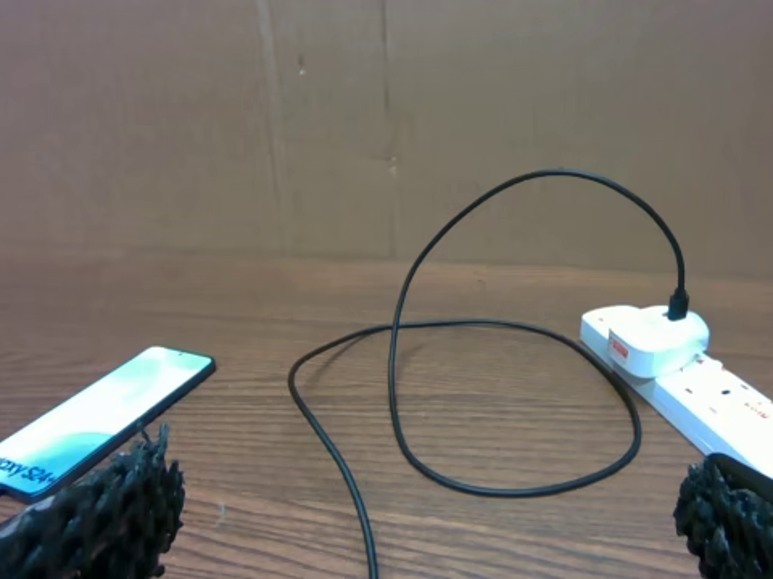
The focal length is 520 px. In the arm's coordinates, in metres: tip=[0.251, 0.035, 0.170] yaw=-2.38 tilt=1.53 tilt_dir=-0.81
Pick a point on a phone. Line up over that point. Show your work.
Phone: pixel (55, 449)
Spot straight below the gripper: below the image
Gap right in the image ~ -0.267 m
Gap up in the image ~ 0.194 m
Image right, in the arm's axes = (cos(yaw), sin(yaw)) = (cos(-2.38), sin(-2.38)) = (-0.724, -0.690)
Image up, in the arm's axes = (-sin(yaw), cos(yaw)) = (0.690, -0.724)
Move = gap right * image right + gap up * image up = -0.267 * (-0.724, -0.690) + 0.194 * (0.690, -0.724) = (0.327, 0.044) m
Goal = tip + move = (0.251, 0.035) + (0.327, 0.044) = (0.578, 0.079) m
Length of the move = sqrt(0.327**2 + 0.044**2) = 0.330 m
Lined up already (within 0.02 m)? 0.330 >= 0.02, so no
